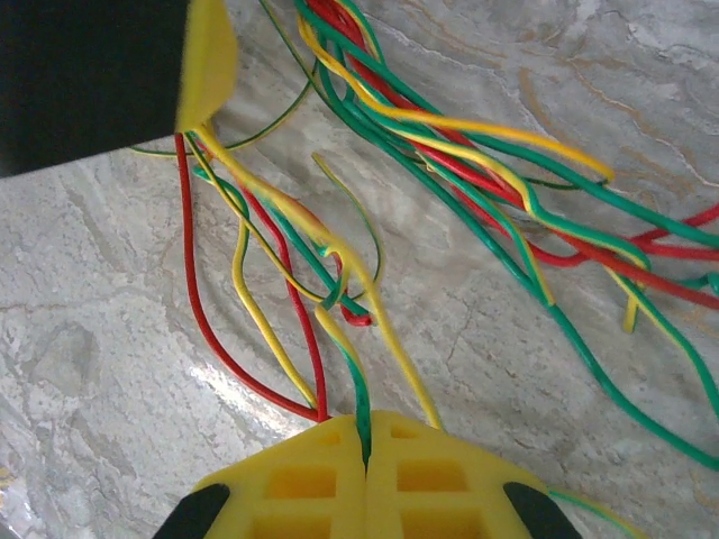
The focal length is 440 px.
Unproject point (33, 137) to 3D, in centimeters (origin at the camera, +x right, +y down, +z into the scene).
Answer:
(-5.8, -2.3, 7.6)

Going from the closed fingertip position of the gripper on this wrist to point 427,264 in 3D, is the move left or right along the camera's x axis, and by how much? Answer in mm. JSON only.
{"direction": "right", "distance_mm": 20}

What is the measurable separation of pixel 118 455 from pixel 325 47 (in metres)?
0.170

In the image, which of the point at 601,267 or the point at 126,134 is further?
the point at 601,267

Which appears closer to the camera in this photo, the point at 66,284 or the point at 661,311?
the point at 661,311

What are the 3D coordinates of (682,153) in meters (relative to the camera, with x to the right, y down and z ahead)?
(0.093, -0.034, 0.125)

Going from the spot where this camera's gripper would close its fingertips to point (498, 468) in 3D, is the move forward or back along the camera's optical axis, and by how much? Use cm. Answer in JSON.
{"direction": "back", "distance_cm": 2.6}

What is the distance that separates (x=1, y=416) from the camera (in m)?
0.183

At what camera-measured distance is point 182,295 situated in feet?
0.541

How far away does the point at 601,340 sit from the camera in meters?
0.127

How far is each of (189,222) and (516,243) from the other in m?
0.117

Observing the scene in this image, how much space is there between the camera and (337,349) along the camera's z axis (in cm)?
14.7

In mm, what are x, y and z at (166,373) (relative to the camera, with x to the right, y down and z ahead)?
(-73, 39, 164)

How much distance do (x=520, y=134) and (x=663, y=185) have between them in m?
0.043

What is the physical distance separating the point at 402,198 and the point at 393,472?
0.313 ft

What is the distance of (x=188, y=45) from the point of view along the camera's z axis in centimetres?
9.0

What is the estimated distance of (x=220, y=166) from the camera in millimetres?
165

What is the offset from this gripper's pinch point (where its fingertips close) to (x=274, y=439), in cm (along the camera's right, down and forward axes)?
(-3.1, 2.3, 5.7)

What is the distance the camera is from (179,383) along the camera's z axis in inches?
6.38

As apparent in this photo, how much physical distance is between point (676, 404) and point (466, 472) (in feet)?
0.292

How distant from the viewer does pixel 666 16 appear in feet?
0.425

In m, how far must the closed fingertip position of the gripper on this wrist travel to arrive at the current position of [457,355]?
0.053

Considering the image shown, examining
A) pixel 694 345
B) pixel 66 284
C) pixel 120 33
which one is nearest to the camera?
pixel 120 33

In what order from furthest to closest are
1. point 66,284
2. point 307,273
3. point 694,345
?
point 66,284, point 307,273, point 694,345

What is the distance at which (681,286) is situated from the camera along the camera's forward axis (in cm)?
11.7

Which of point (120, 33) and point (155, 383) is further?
point (155, 383)

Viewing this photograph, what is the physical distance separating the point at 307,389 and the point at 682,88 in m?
0.147
